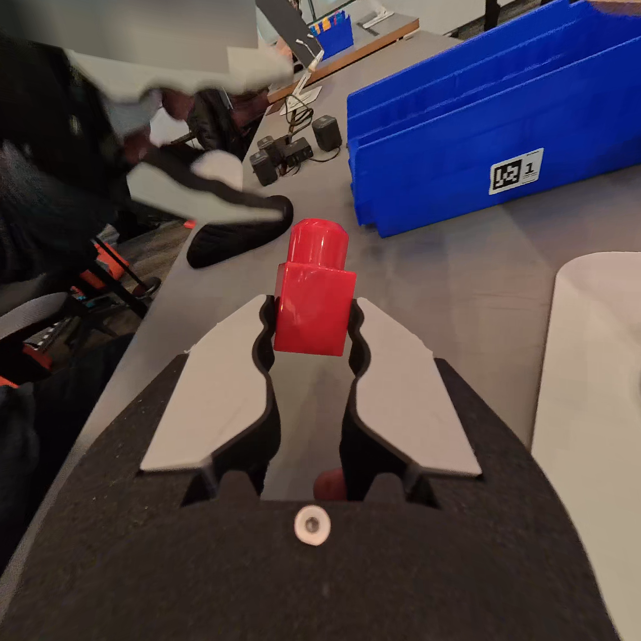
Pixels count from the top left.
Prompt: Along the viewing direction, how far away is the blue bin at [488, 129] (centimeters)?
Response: It's 24.6 centimeters away.

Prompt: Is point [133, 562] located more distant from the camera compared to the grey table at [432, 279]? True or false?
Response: False.

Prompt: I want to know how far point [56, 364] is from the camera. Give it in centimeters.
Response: About 183.2 centimeters from the camera.

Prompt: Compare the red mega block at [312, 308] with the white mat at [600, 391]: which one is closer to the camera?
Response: Pretty sure it's the red mega block.

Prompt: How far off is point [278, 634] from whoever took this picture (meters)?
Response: About 0.037 meters.

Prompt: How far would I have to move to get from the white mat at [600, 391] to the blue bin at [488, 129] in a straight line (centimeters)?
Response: My estimate is 21.1 centimeters.

